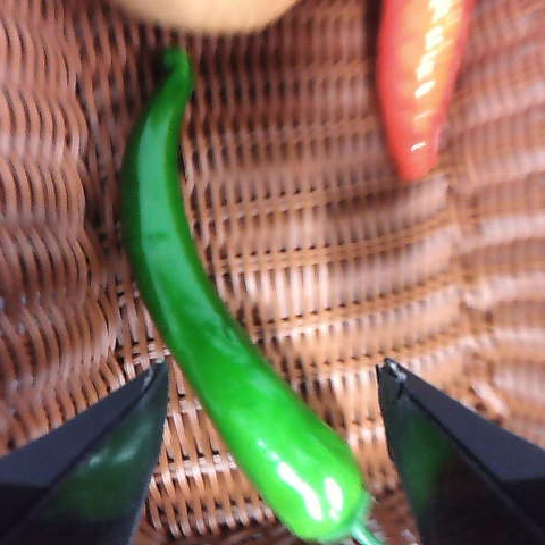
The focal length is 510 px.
To have a horizontal scan of the image reach the glossy dark-green pepper at (298, 462) before the tan potato at (184, 19), should it begin at the left or right edge?
Right
After the wrist spins the camera 180 degrees about its viewing axis, where does the tan potato at (184, 19) appear, right or left?
Right
If someone viewed this photo upside down, would the tan potato at (184, 19) look higher than the glossy dark-green pepper at (298, 462) to them?
No
To move the woven wicker basket at (479, 273) away from the middle of the image, do I slide it left or right?
Right
